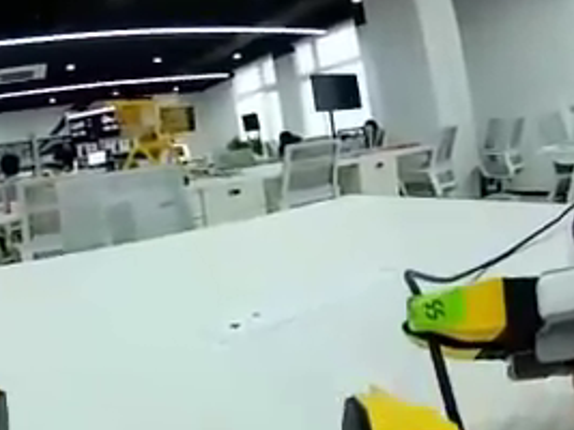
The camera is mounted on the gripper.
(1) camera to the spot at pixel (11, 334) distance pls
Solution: 46.7 centimeters
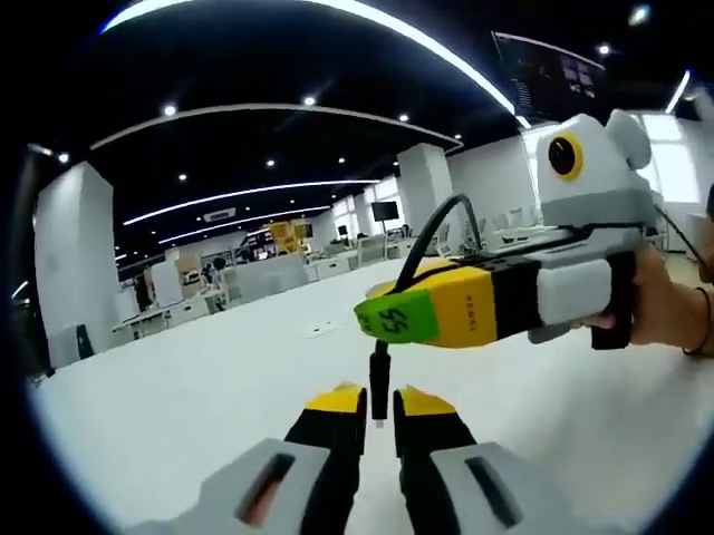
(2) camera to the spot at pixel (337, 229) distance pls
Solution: 588.4 centimeters
